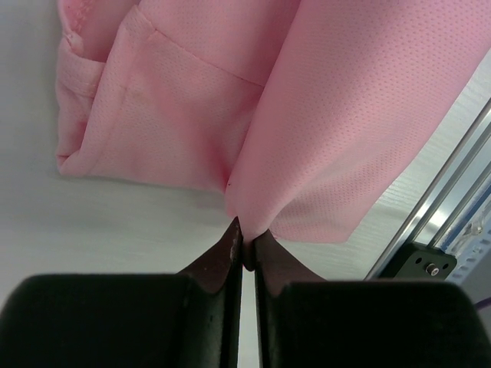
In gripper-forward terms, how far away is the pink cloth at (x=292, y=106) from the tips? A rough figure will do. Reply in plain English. About 11mm, forward only.
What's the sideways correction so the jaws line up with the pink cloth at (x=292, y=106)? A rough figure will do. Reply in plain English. Should be 17mm to the right.
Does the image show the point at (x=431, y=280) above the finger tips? No.
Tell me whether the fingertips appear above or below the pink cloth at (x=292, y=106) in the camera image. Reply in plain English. The fingertips appear below the pink cloth at (x=292, y=106) in the camera image.
